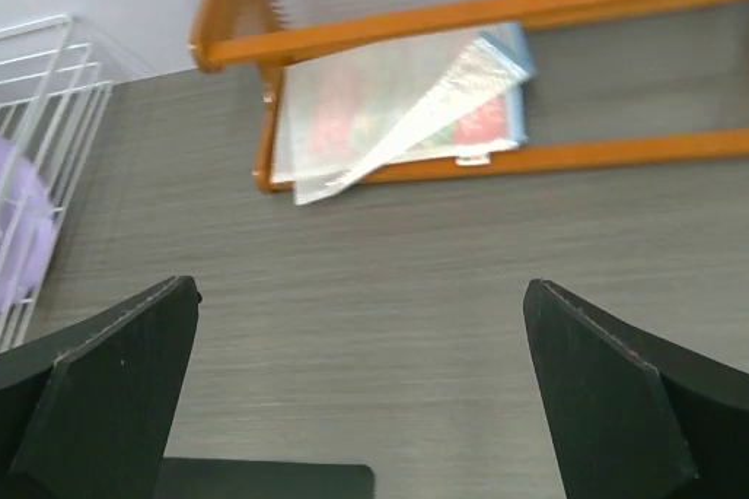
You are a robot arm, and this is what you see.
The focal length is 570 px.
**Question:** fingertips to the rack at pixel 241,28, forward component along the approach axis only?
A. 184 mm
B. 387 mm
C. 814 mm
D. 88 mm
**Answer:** B. 387 mm

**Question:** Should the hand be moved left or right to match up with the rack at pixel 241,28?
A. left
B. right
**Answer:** A. left

